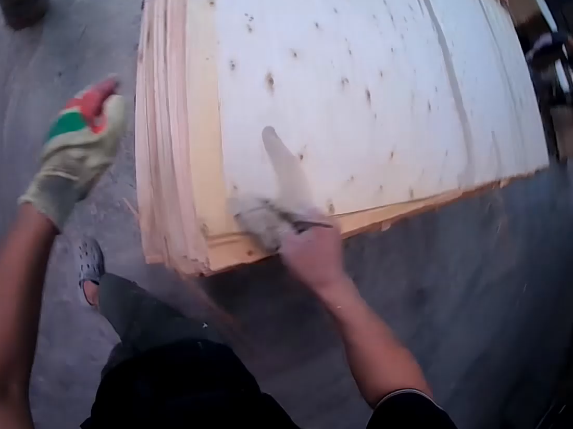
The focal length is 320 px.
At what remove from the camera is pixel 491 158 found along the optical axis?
3.402 feet

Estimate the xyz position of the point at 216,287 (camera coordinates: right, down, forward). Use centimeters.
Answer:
(-29.7, 31.5, 132.2)

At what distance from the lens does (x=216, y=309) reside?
1329mm

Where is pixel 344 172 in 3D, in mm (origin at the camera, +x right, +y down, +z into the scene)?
(114, -82, 617)

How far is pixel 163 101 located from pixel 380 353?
0.637m

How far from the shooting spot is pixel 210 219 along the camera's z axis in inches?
18.32

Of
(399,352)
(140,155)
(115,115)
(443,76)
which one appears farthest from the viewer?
(443,76)

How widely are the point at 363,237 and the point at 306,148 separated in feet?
4.332

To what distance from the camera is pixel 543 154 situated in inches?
62.69

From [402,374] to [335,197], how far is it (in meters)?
0.345

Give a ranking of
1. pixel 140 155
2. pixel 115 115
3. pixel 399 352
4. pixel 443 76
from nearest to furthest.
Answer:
pixel 115 115, pixel 399 352, pixel 140 155, pixel 443 76

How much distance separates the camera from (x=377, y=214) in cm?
65.8

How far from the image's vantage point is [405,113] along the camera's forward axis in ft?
2.407

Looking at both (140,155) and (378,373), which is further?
(140,155)

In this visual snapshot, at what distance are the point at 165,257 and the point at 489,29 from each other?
1.814 m

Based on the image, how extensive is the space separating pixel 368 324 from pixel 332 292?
64 mm

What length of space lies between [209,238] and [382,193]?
38.9 cm

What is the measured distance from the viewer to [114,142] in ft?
1.093

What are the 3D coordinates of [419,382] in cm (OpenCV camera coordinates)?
(17.8, 24.2, 37.4)

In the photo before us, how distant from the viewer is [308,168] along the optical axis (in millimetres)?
567

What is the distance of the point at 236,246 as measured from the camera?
1.621 ft

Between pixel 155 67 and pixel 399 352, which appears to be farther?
pixel 155 67

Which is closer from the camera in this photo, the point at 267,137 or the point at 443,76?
the point at 267,137
